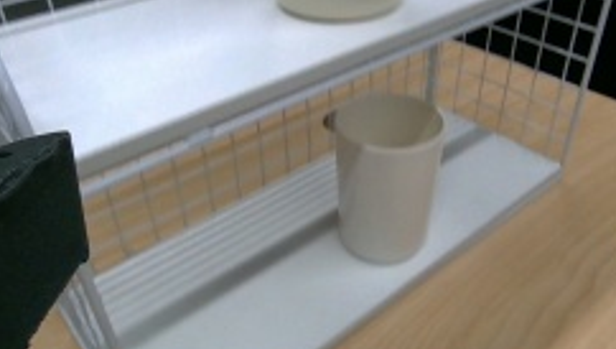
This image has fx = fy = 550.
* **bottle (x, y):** Not visible.
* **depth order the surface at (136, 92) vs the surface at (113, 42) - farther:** The surface at (113, 42).
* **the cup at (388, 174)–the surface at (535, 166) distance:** 20.9 cm.
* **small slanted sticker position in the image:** No small slanted sticker visible.
